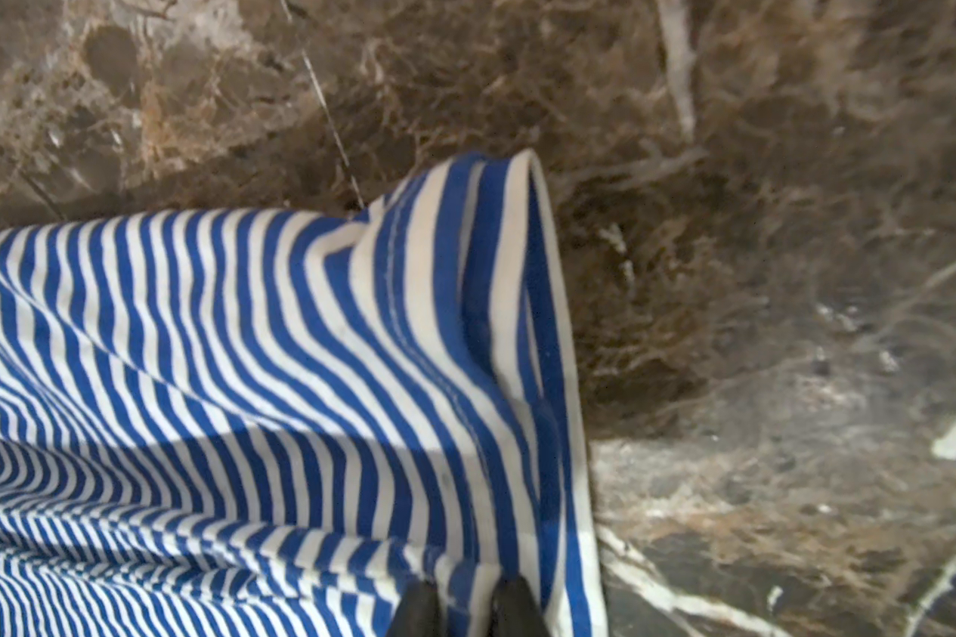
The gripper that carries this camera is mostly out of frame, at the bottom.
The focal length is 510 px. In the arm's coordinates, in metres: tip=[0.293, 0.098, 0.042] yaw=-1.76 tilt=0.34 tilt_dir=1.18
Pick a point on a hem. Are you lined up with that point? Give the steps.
Hem: at (544, 415)
Where the gripper would land: (469, 607)
Gap right in the image: about 0.007 m
Gap up in the image: about 0.025 m
Image right, in the arm's axes = (cos(yaw), sin(yaw)) = (cos(-1.76), sin(-1.76)) = (-0.188, -0.982)
Image up, in the arm's axes = (-sin(yaw), cos(yaw)) = (0.982, -0.188)
Move = gap right * image right + gap up * image up = 0.007 * (-0.188, -0.982) + 0.025 * (0.982, -0.188) = (0.023, -0.012) m
Goal = tip + move = (0.293, 0.098) + (0.023, -0.012) = (0.316, 0.086) m
Distance to move = sqrt(0.023^2 + (-0.012)^2) = 0.026 m
Lined up (within 0.02 m)? 0.026 >= 0.02, so no
